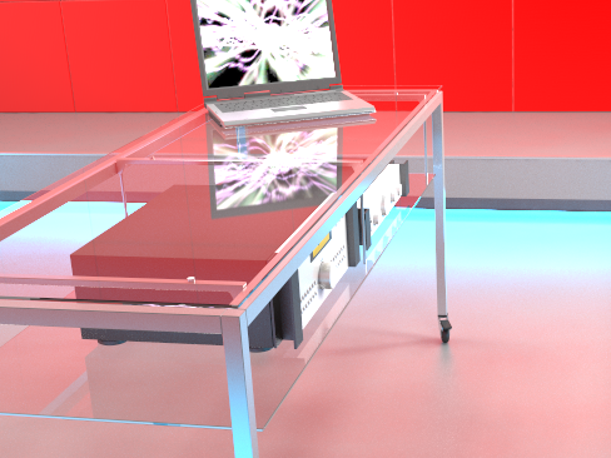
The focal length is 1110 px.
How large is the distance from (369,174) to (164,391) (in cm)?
62

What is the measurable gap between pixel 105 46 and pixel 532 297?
2.59m

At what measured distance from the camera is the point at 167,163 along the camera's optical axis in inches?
84.5

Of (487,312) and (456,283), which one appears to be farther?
(456,283)

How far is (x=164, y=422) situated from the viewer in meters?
1.55

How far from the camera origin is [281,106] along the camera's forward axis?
2530mm

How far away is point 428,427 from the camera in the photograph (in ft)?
8.22

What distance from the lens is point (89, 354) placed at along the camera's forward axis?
1.81 meters

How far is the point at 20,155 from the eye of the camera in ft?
14.5

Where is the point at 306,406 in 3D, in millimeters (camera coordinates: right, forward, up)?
(2, 2657, -426)

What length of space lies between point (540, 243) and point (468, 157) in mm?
418

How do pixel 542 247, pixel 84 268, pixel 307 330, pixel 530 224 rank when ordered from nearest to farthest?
pixel 84 268 → pixel 307 330 → pixel 542 247 → pixel 530 224

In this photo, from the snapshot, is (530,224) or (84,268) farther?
(530,224)

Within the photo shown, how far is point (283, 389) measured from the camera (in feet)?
5.34

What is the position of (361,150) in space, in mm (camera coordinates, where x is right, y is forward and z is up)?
(108, 2150, 151)

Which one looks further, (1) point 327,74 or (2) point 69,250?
(1) point 327,74

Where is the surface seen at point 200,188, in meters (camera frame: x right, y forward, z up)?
(-0.18, 1.95, 0.07)

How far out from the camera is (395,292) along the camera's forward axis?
337cm

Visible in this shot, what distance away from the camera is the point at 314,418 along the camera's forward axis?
2.59 metres

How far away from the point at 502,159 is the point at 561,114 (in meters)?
0.77

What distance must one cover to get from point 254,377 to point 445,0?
3182mm

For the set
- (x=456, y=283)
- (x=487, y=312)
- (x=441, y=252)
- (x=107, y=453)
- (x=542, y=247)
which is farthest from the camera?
(x=542, y=247)

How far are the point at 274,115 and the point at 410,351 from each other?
83 centimetres
